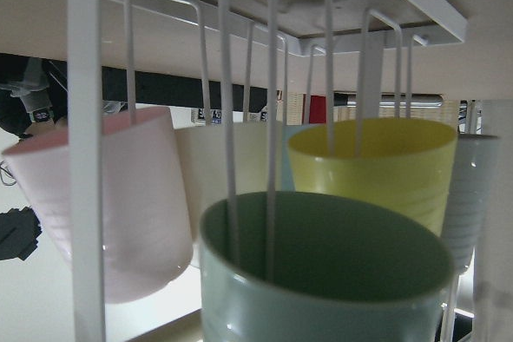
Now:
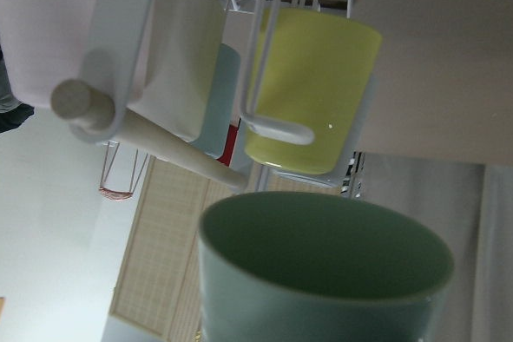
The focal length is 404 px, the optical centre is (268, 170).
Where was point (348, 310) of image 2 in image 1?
on the gripper
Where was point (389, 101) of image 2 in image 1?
out of view
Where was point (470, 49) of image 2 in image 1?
out of view
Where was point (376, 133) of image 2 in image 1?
[499, 88]
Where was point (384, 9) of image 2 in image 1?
[508, 12]
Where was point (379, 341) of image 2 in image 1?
on the gripper
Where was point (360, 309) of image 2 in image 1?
on the gripper
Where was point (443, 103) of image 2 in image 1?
out of view
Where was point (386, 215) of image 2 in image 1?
on the gripper
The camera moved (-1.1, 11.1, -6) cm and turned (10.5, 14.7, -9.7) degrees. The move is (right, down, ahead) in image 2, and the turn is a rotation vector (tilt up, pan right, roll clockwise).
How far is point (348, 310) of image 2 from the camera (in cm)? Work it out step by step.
In image 1: it moves with the camera, so can't triangulate
Depth by eye: about 9.0 cm
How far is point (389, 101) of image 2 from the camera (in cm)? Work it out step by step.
In image 1: out of view, so can't triangulate
Depth by eye: about 56.6 cm
